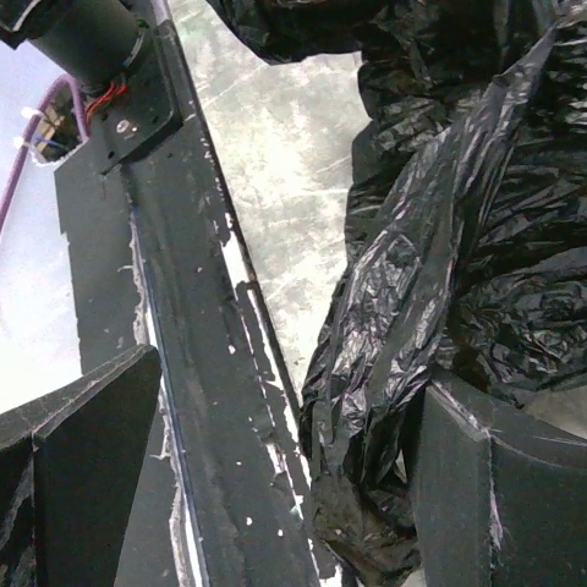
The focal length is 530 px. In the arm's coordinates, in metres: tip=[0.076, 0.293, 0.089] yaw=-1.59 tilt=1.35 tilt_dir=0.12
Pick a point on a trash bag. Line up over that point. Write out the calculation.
Trash bag: pixel (576, 207)
Where the gripper would land: (382, 411)
Offset right in the image: about 0.083 m
Offset up in the image: about 0.053 m
Image right, in the arm's axes = (cos(yaw), sin(yaw)) = (cos(-1.59), sin(-1.59)) = (-0.019, -1.000)
Image up, in the arm's axes = (-sin(yaw), cos(yaw)) = (1.000, -0.019)
Move = offset right * image right + offset up * image up = 0.083 * (-0.019, -1.000) + 0.053 * (1.000, -0.019) = (0.051, -0.084) m
Goal = tip + move = (0.076, 0.293) + (0.051, -0.084) = (0.127, 0.209) m
Length of the move = sqrt(0.051^2 + (-0.084)^2) = 0.098 m
Lined up already (within 0.02 m)? 0.098 >= 0.02, so no
